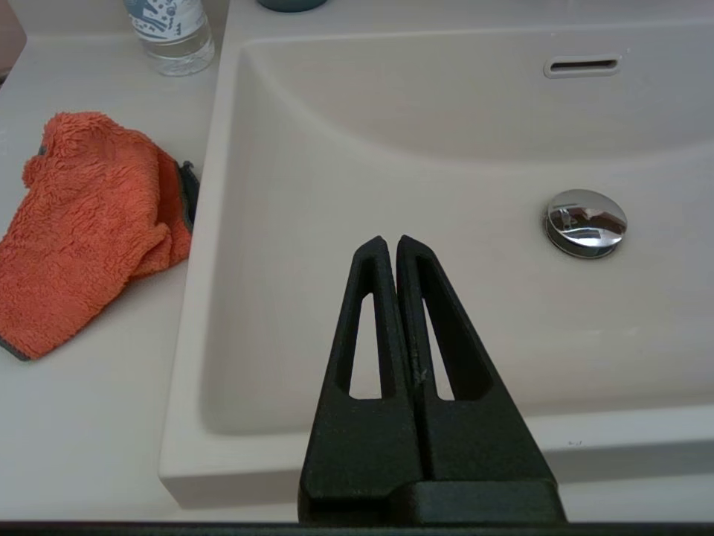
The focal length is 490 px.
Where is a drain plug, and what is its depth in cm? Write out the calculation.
Location: (585, 222)
Edge pixels: (545, 211), (623, 237)
Apparent size = √((623 − 545)² + (237 − 211)²) = 82 px
Physical size ≈ 6.6 cm
Distance from the camera = focal length × physical size ÷ apparent size = 490 × 6.6 ÷ 82 = 39.4 cm
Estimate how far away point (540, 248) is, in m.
0.416
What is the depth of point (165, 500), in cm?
25.7
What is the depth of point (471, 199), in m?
0.451
